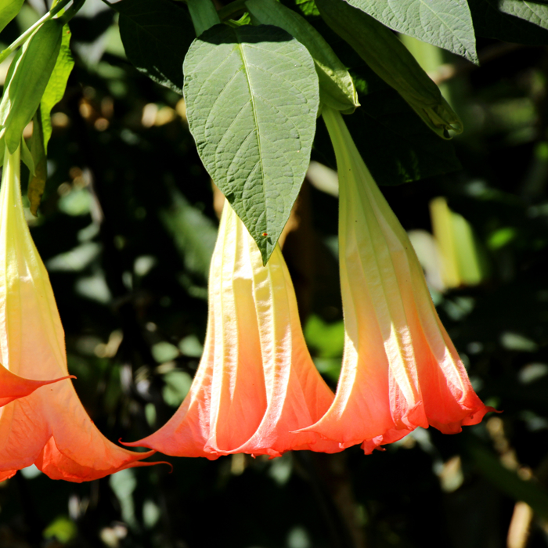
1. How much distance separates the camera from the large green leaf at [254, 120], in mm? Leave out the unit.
535
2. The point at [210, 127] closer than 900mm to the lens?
yep
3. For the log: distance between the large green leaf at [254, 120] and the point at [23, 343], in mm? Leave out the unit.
218
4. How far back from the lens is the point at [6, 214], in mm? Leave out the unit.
648
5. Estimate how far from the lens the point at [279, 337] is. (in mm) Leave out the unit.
619
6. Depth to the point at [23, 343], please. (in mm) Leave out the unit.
623
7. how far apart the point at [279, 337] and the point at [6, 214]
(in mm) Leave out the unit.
208
